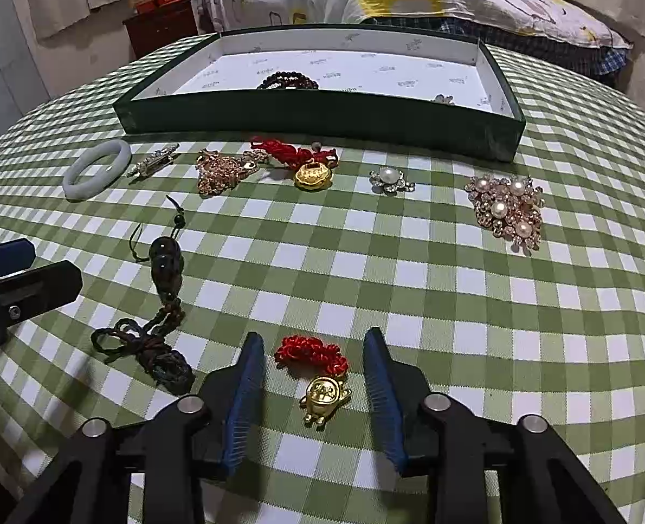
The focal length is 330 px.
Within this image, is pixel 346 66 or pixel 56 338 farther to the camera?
pixel 346 66

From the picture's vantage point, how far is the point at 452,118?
7.15 inches

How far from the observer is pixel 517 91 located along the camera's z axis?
274 mm

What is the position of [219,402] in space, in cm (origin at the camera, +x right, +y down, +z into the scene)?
(-2.8, 3.8, 8.1)

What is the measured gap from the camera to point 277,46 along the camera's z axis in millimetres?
353

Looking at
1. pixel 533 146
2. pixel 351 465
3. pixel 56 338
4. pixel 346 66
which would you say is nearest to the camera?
pixel 351 465

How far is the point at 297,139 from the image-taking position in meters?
0.221

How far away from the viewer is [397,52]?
32.5 cm

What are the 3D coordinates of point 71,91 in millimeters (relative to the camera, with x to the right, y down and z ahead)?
(-450, -306, 412)

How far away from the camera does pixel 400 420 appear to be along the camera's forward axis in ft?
0.250

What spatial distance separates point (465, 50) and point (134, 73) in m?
0.475

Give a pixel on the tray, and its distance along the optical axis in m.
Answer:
[310,117], 0.211 m

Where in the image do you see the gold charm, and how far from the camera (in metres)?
(323,396), 0.113 metres

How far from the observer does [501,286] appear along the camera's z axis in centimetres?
14.1

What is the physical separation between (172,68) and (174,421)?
0.362 meters

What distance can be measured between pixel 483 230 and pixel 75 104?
0.562 m

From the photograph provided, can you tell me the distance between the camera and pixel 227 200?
0.617 ft

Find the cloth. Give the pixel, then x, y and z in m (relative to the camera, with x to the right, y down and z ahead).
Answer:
[472, 302], at (0.068, 0.018, 0.138)

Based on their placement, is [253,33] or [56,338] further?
[253,33]

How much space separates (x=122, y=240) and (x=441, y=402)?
0.188 meters
